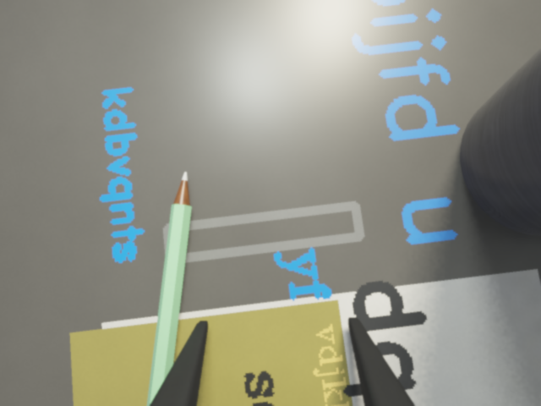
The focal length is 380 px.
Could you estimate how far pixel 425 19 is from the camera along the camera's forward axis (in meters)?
0.155

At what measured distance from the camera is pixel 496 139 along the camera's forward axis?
0.118m

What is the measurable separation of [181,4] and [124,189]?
7.8cm

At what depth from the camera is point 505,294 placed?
5.54 inches

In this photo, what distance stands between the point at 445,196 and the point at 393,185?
20 millimetres

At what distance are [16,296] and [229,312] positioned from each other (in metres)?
0.078

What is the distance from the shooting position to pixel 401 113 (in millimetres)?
150

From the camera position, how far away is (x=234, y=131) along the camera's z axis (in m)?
0.149

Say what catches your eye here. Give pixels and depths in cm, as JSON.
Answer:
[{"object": "pencil", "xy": [171, 288], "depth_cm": 13.4}]

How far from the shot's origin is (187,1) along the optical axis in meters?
0.156

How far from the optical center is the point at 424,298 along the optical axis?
0.461ft

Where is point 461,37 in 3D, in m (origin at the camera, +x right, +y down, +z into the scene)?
(0.076, -0.066, 0.154)

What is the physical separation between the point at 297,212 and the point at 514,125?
7.3cm

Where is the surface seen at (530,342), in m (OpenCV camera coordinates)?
(0.094, 0.050, 0.139)

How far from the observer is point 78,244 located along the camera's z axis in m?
0.143
